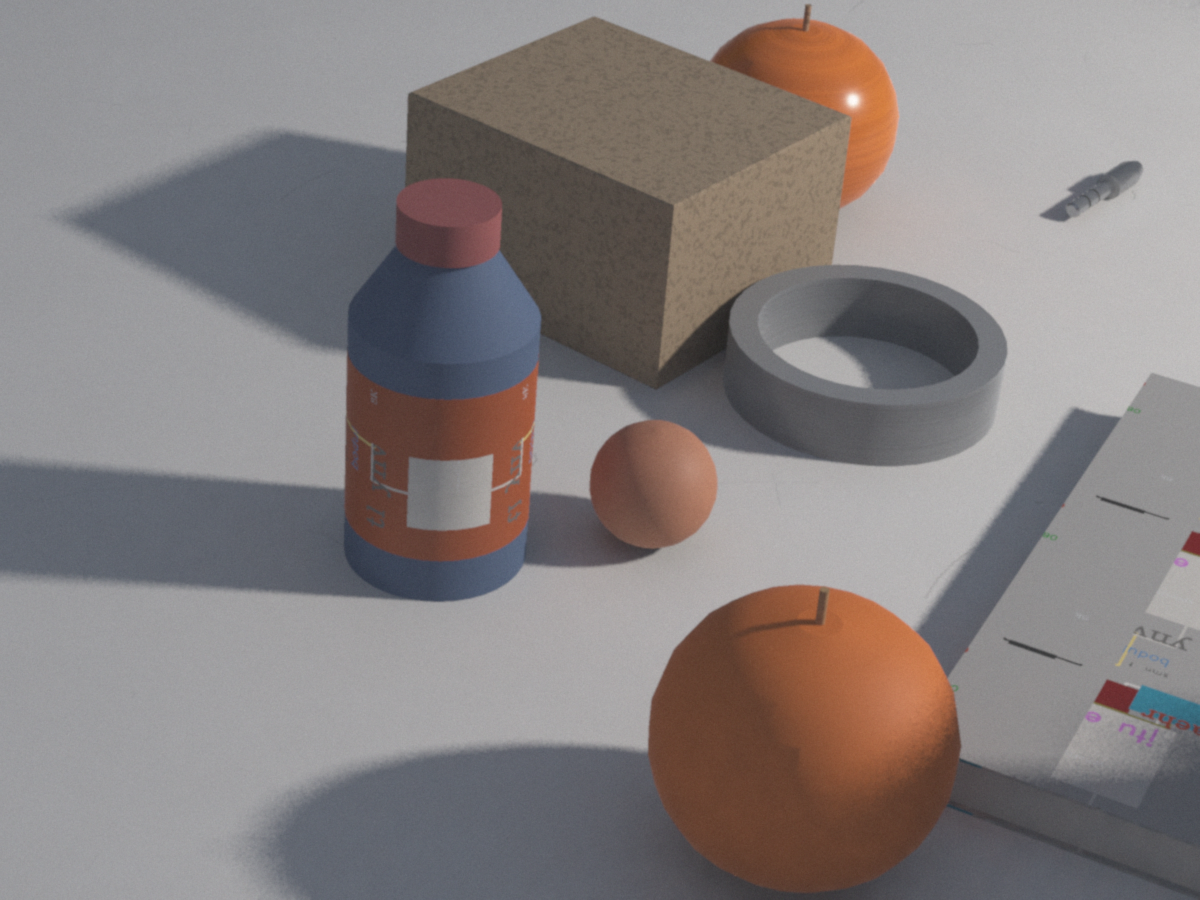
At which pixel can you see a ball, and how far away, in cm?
(653, 484), 75.9 cm

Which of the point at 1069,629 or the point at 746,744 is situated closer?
the point at 746,744

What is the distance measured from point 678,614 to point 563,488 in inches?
2.92

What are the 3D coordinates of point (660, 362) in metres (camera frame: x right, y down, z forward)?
(0.021, -0.030, 0.858)

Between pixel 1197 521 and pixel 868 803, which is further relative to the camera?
pixel 1197 521

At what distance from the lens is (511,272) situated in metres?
0.72

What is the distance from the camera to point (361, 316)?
720 mm

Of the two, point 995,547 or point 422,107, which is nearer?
point 995,547

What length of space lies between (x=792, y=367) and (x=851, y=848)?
0.25 m

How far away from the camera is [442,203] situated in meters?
0.71

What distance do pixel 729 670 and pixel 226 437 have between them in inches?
10.13

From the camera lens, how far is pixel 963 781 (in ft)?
2.25

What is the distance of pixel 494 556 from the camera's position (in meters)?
0.75

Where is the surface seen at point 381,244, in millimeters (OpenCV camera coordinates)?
(-82, -77, 940)

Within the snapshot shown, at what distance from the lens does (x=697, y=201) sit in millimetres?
836

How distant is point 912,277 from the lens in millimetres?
896

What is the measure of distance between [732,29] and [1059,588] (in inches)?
17.92

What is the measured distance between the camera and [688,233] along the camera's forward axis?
2.754 ft
